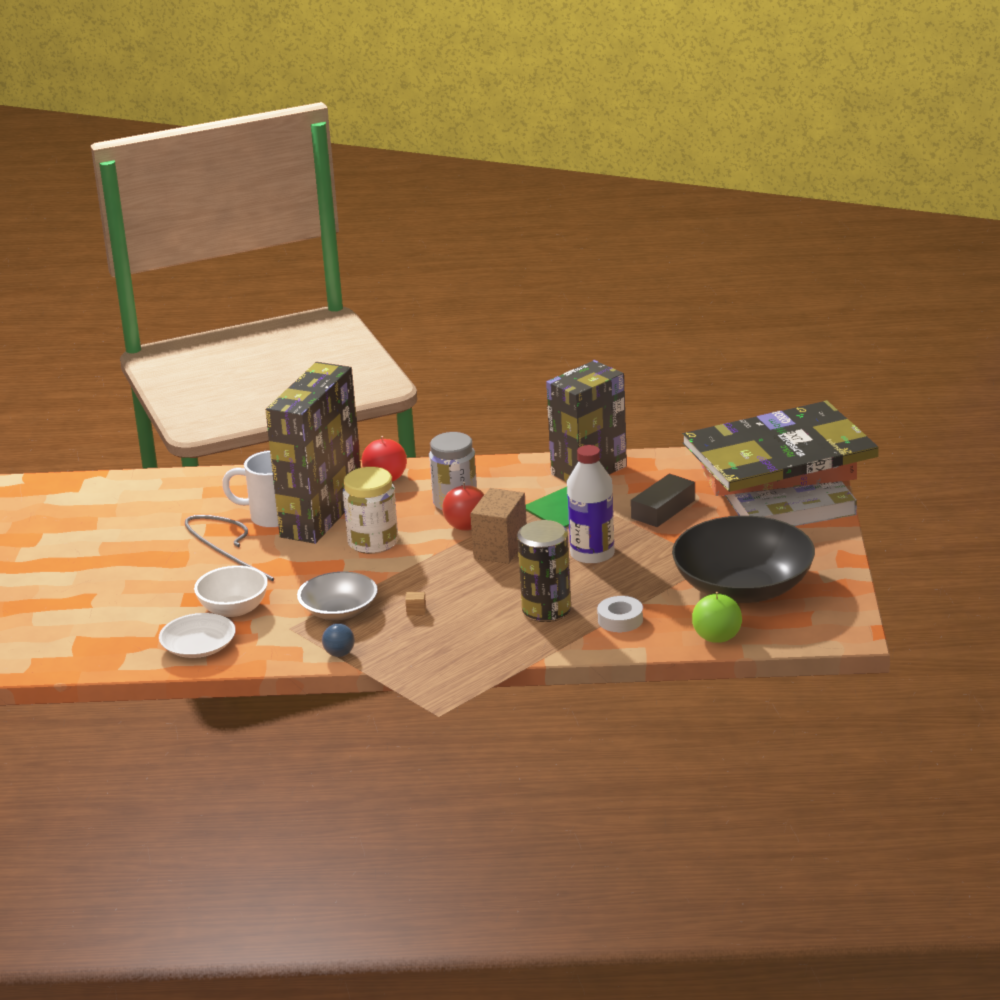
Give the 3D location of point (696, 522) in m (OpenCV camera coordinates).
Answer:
(0.276, 0.032, 3.420)

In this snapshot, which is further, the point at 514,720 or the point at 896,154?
the point at 896,154

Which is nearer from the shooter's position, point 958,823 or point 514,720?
point 958,823

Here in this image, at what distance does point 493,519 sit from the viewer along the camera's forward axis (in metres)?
3.32

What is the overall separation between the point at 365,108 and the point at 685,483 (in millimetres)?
3163

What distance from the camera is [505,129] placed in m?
6.25

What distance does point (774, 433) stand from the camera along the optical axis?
3.48 m

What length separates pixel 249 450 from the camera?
16.366 ft

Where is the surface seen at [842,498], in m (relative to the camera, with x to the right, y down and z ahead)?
(0.479, -0.002, 3.408)

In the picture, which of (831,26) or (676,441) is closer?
(676,441)

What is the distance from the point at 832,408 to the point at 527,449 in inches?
57.43

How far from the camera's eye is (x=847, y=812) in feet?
12.55

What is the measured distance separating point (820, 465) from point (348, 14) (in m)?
3.23

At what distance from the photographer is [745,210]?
19.487 ft

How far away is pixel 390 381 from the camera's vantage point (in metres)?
4.20

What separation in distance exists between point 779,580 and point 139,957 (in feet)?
3.70

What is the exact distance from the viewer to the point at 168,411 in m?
4.14
